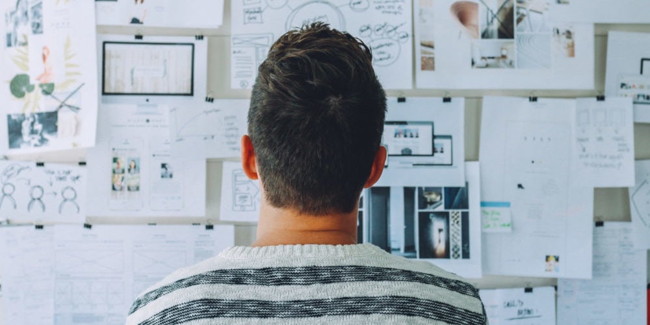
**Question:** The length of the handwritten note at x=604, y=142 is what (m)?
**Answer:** 0.2

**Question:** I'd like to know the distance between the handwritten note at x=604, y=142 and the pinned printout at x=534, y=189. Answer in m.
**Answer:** 0.2

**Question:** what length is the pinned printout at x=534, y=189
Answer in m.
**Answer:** 0.4

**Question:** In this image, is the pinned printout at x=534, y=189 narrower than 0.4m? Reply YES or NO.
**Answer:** YES

